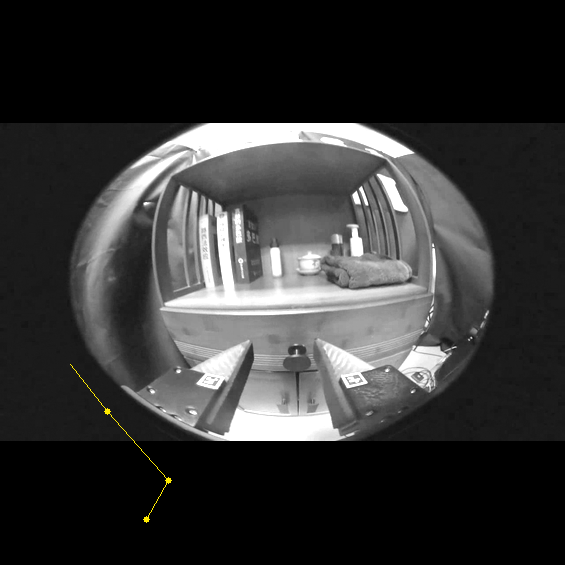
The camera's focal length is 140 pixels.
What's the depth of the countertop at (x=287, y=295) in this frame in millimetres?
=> About 237 millimeters.
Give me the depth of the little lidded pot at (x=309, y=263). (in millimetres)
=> About 425 millimeters.
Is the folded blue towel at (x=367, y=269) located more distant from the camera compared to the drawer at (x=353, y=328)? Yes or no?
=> Yes.
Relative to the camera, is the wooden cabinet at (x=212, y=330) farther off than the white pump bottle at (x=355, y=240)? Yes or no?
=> No.
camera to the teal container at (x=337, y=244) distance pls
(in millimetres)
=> About 434 millimeters.
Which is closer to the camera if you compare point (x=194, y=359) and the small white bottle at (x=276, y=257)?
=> Point (x=194, y=359).
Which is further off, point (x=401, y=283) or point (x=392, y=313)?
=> Point (x=401, y=283).
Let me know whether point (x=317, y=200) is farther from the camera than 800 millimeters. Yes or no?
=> No.
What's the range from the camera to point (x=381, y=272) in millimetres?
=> About 220 millimeters.
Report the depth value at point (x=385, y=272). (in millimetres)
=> About 220 millimeters.
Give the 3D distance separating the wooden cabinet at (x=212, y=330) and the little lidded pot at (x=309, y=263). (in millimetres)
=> About 334 millimeters.
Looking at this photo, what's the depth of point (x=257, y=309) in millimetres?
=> About 202 millimeters.
